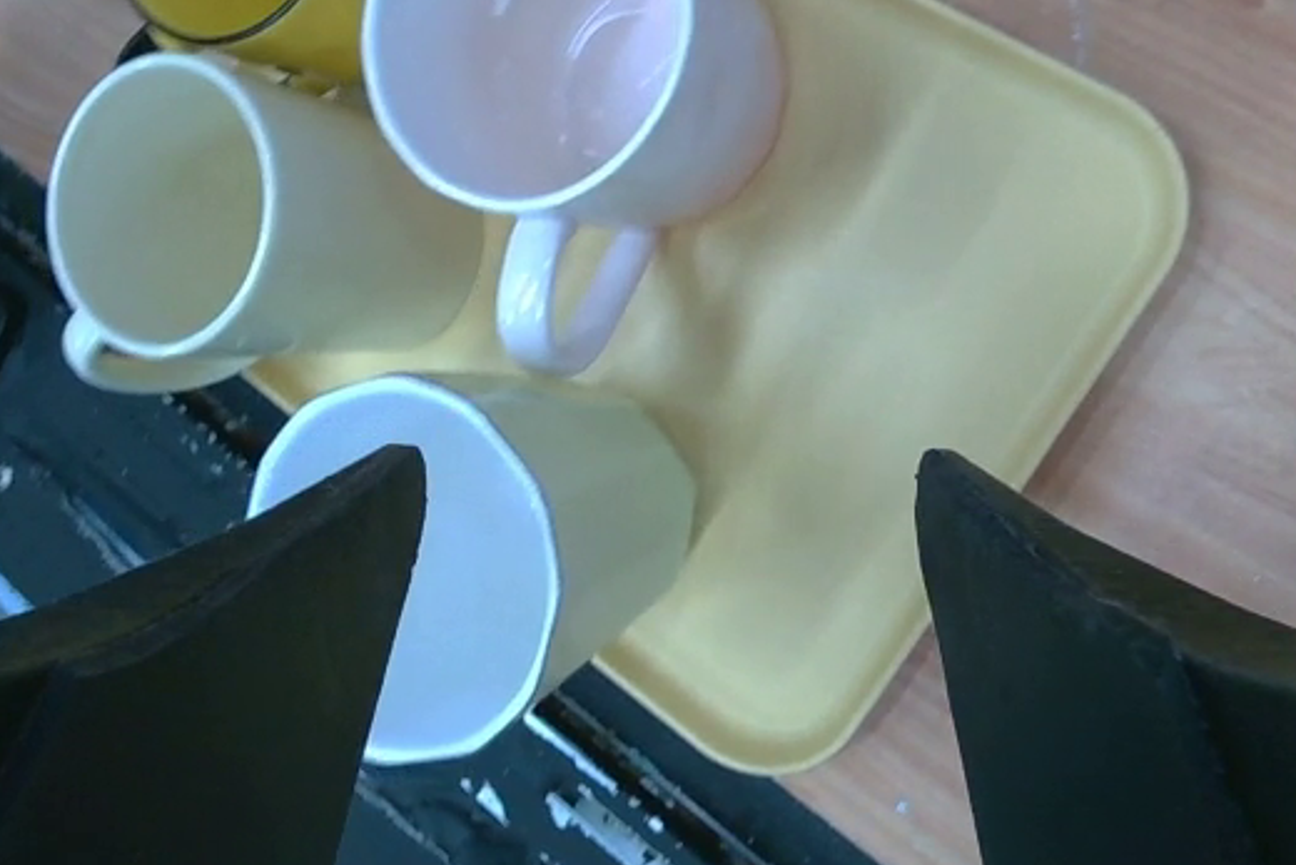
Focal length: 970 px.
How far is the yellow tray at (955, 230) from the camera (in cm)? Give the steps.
Real span ≈ 22.4 cm
Opposite edges: (616, 676), (947, 8)
Span in the image = √((947 − 616)² + (676 − 8)²) = 746 px
Depth = focal length × real span ÷ span in the image = 970 × 22.4 ÷ 746 = 29.1 cm
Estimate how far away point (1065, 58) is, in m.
0.267
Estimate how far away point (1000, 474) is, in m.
0.270
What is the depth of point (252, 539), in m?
0.104
